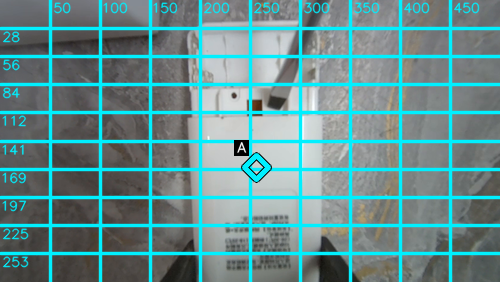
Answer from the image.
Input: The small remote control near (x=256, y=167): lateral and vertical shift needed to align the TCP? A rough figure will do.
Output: 0cm right; 4cm up
